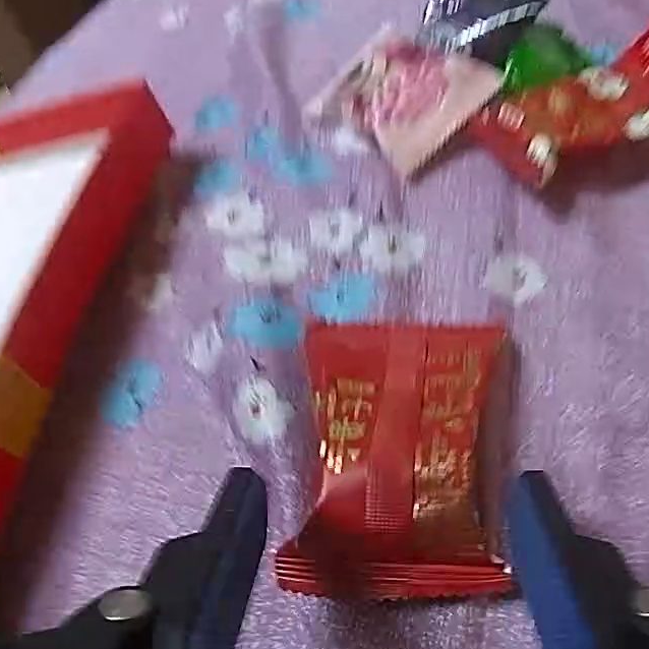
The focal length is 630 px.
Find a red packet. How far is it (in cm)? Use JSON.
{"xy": [395, 524], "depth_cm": 12.1}
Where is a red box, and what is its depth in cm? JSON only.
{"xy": [118, 134], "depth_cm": 21.0}
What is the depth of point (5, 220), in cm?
25.4
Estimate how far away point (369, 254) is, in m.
0.197
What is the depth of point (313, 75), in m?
0.265
